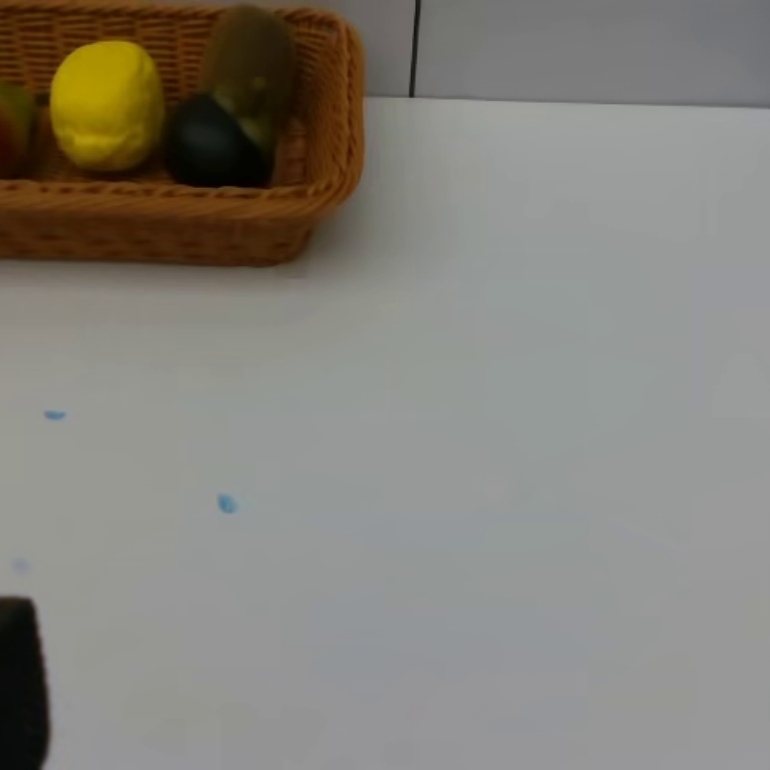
### My fingers vs the orange-tan basket at pixel (109, 218): how far apart, left to right? Use a full sentence.
To be in line with the orange-tan basket at pixel (109, 218), the fingertips should slide 14.5 centimeters left.

### Robot self-check: advance 18 centimeters in gripper direction; still short of the orange-tan basket at pixel (109, 218)?
yes

